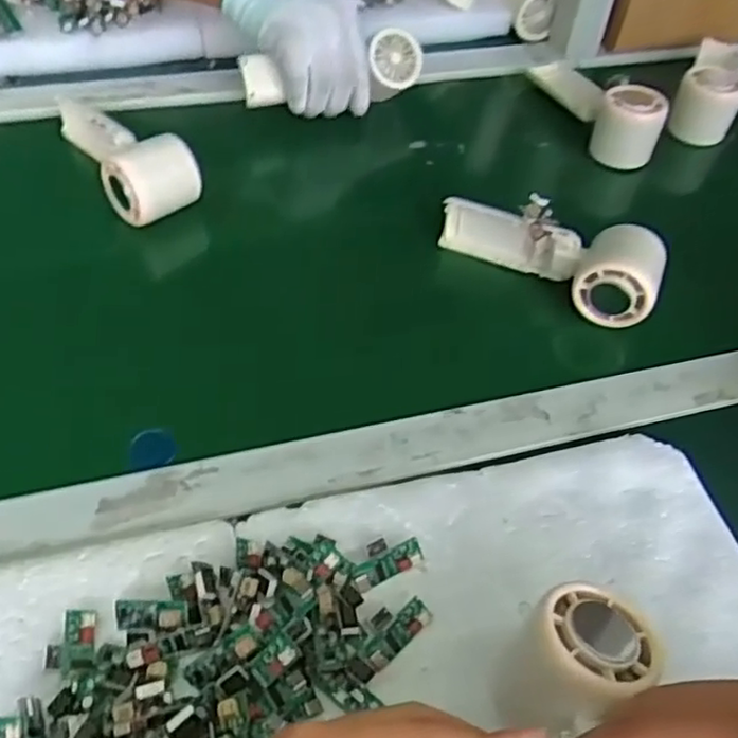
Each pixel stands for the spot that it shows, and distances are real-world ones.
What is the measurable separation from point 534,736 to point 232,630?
148mm

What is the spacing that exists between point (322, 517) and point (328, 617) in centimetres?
6.3

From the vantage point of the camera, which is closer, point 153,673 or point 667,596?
point 153,673

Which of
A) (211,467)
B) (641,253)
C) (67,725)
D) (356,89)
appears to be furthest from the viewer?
(356,89)

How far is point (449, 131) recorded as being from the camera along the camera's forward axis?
2.916ft

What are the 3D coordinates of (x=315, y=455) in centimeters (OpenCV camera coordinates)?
(-3.3, 5.3, 44.9)

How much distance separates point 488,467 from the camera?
439 mm

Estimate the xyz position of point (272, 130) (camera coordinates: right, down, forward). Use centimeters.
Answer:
(-9.5, -23.5, 72.6)

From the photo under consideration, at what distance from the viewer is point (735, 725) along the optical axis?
0.246 metres

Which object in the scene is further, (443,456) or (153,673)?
(443,456)

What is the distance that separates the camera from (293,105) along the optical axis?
0.637 meters

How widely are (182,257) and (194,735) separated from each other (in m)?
0.382

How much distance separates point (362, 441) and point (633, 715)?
229 millimetres

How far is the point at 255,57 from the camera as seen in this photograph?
62.5 cm

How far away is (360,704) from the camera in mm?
340

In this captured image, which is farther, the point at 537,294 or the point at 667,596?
the point at 537,294

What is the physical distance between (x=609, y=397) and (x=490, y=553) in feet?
0.479

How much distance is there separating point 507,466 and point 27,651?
0.273 metres

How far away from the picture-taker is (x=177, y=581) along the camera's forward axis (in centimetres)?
36.6

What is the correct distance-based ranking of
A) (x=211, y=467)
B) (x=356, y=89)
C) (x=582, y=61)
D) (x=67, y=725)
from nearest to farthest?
(x=67, y=725)
(x=211, y=467)
(x=356, y=89)
(x=582, y=61)

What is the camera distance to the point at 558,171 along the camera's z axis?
770mm

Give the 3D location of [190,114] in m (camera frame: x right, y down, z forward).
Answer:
(-0.180, -0.255, 0.739)

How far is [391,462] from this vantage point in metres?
0.447
